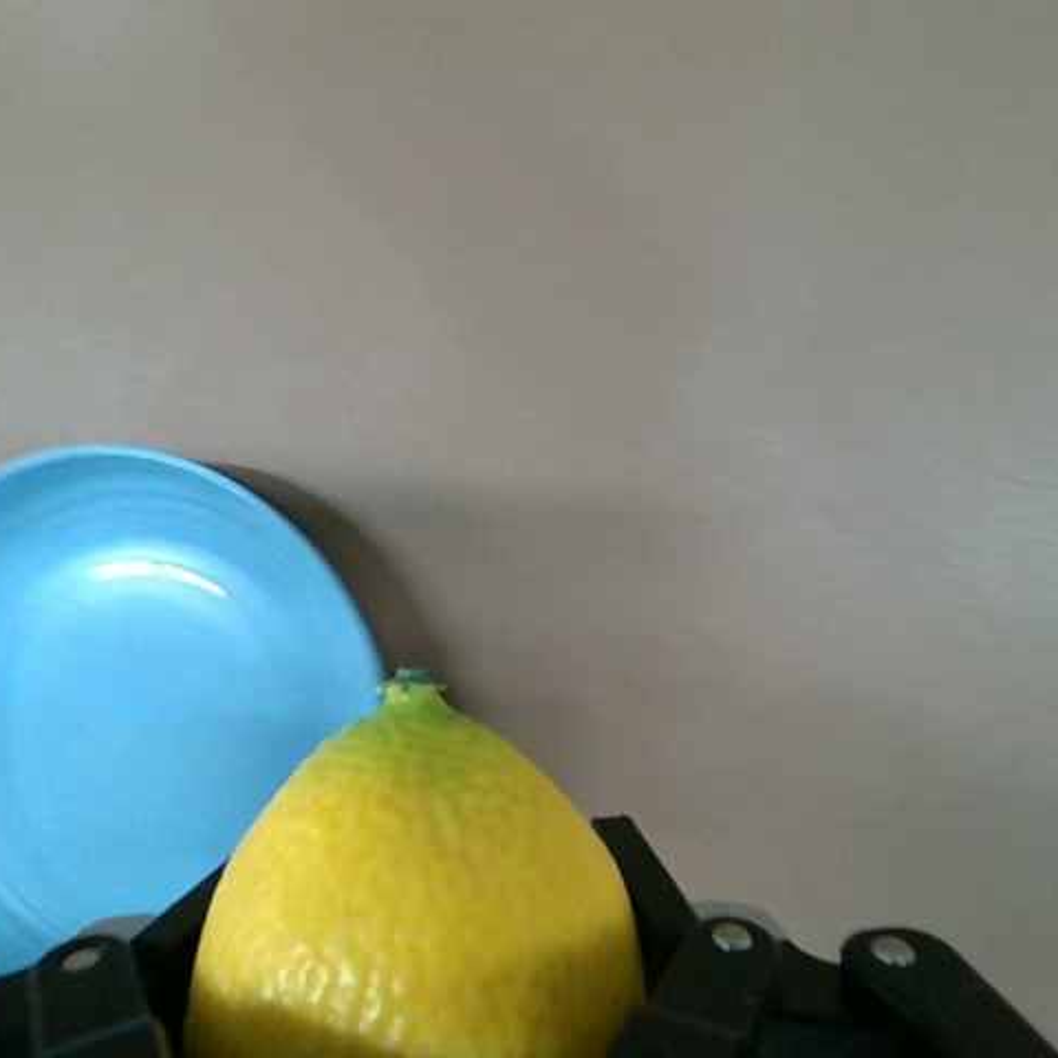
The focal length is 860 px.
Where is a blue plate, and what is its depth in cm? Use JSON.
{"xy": [100, 655], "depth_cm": 29.3}
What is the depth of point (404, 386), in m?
0.276
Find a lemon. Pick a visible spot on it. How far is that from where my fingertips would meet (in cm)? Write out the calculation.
Where the fingertips would meet: pixel (449, 843), depth ≈ 16.4 cm
Lemon: pixel (419, 902), depth ≈ 9.9 cm
Forward = object depth - fingertip depth = 9.9 - 16.4 = -6.5 cm
Right of the fingertips ≈ 0.1 cm
Down from the fingertips ≈ -1.7 cm
Total distance = √(forward² + right² + down²) = √((-6.5)² + 0.1² + (-1.7)²) = 6.7 cm
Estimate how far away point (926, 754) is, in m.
0.245
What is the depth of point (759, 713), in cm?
25.4
